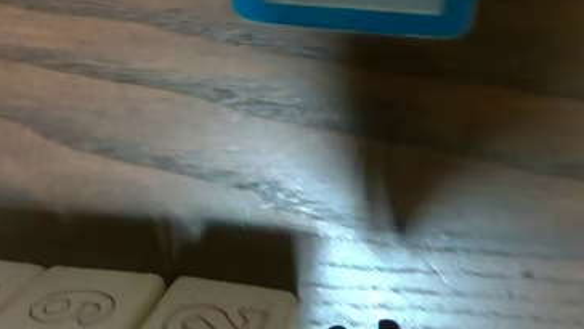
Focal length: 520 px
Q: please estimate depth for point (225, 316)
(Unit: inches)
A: 4.4
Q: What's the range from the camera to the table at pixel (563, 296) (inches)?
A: 4.1
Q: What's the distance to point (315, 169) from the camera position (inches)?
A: 4.2
